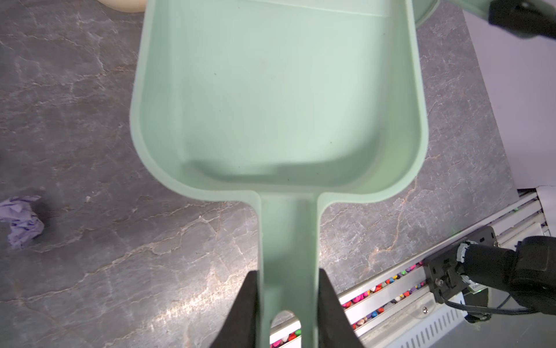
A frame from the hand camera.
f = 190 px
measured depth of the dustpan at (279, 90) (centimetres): 12
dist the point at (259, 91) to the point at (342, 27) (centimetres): 7
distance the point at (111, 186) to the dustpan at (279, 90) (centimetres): 22
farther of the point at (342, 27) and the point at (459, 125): point at (459, 125)
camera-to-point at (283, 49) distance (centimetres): 12
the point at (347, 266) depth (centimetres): 29
